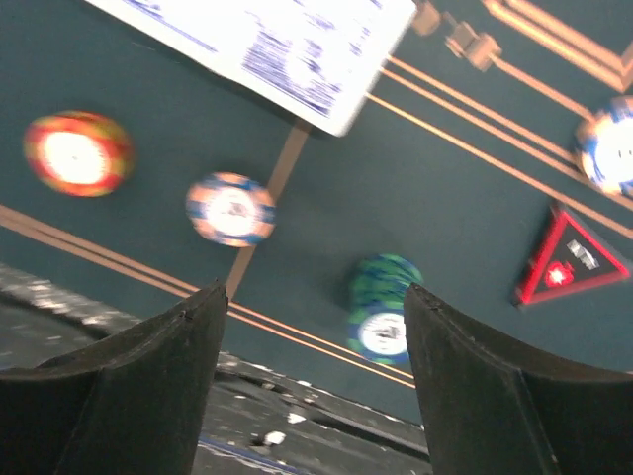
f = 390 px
distance camera point (x=618, y=107)
Answer in centimetres. Answer: 18.5
How far does the camera sit from point (x=130, y=400), in centimetres? Answer: 7.6
I want to know how far point (x=147, y=184) is from point (x=618, y=107). Answer in centimetres. Answer: 24.5
What distance separates point (x=425, y=349) from the camera, in centimetres? Answer: 12.0
Under 50cm from the camera, point (x=147, y=184)? Return a boolean. Answer: True
By what amount is point (x=62, y=245) deeper than point (x=335, y=55), in centimetres? Answer: 7.1
